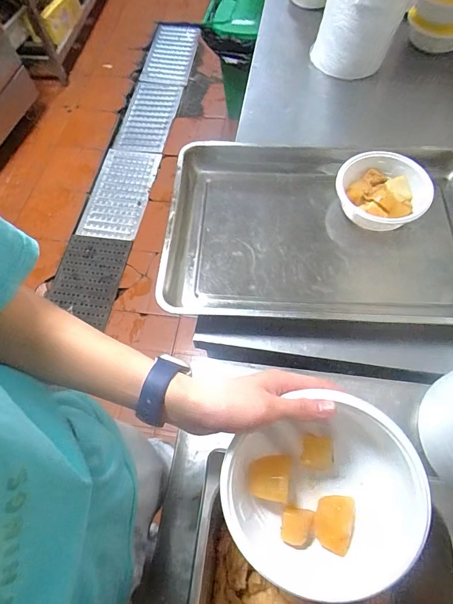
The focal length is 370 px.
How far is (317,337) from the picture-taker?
24.49 inches

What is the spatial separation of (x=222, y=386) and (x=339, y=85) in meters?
0.959

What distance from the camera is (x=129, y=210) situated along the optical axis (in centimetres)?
187.7

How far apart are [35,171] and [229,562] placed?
218.0cm

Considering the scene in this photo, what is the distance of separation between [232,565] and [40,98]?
2.769m

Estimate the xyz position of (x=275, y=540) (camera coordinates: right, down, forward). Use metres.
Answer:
(0.047, 0.225, 0.349)

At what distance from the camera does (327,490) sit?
0.365 metres

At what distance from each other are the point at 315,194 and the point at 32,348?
611 mm

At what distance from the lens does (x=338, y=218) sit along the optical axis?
28.74 inches

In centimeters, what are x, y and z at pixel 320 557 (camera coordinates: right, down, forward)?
(8.8, 23.9, 34.6)

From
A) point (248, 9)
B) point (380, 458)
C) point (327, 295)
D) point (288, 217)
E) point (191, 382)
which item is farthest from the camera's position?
point (248, 9)

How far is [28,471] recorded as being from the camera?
0.792ft

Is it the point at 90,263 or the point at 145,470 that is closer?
the point at 145,470

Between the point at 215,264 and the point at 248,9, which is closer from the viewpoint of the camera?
the point at 215,264

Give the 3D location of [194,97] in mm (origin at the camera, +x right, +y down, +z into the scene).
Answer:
(-210, -1326, 2406)

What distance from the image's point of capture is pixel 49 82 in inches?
93.16

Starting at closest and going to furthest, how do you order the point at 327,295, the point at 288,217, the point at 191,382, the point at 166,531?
the point at 191,382 < the point at 166,531 < the point at 327,295 < the point at 288,217

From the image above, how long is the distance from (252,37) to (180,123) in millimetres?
721

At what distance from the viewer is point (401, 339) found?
24.15 inches

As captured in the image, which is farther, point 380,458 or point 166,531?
point 166,531

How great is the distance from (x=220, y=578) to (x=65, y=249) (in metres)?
1.595

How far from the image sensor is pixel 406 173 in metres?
0.723

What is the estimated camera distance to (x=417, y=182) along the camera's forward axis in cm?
71.4
